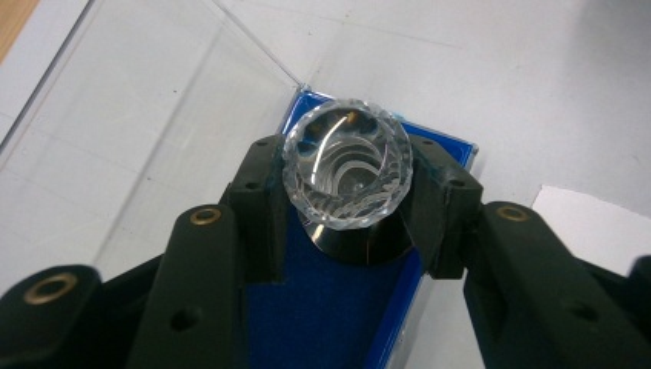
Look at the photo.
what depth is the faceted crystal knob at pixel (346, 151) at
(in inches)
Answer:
Approximately 3.8 in.
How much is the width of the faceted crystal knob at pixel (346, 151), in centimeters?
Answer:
Approximately 3.6 cm.
